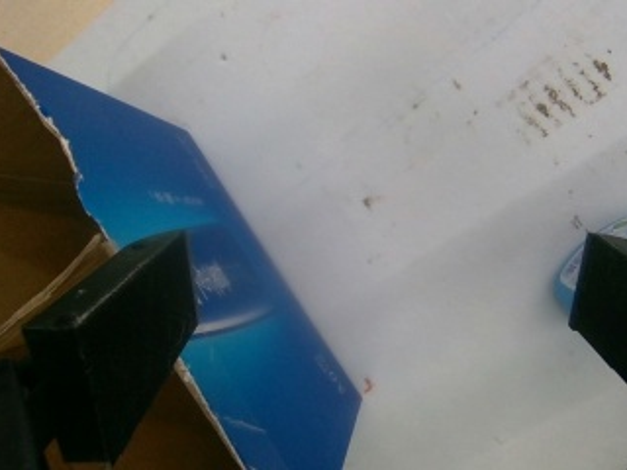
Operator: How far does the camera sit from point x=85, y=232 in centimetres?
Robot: Its depth is about 31.6 cm.
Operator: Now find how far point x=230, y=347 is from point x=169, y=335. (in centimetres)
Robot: Best guess: 11.6 cm.
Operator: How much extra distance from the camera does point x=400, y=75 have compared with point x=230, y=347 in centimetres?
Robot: It's 9.9 cm farther away.
